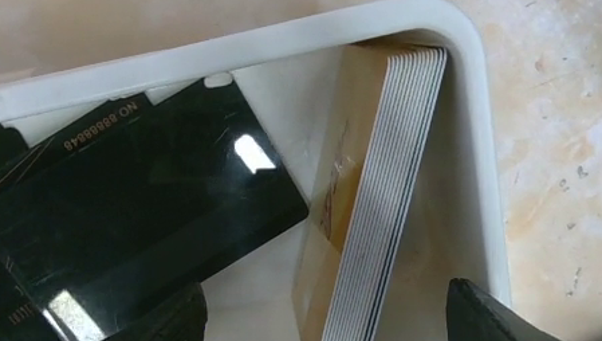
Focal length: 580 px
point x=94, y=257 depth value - 18.0 cm.
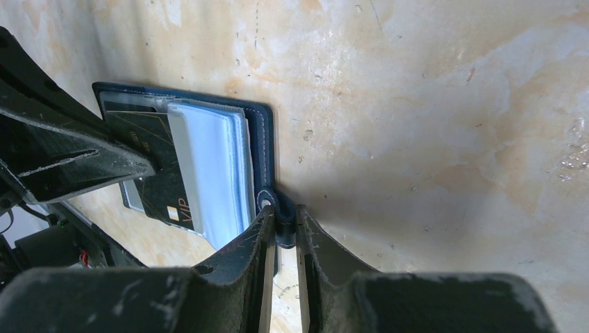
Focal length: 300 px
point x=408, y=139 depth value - 10.7 cm.
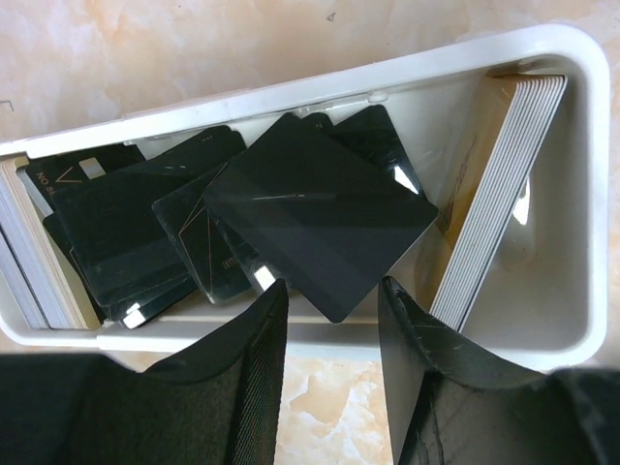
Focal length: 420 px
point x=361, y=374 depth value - 22.8 cm.
